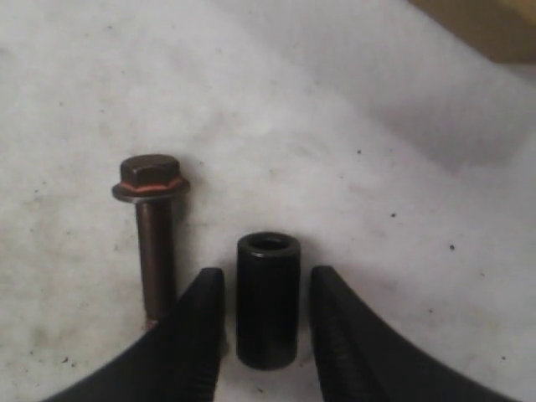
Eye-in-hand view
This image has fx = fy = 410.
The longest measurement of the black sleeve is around 1.5 inches.
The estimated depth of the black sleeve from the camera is 4.4 inches.
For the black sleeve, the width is 0.7 inches.
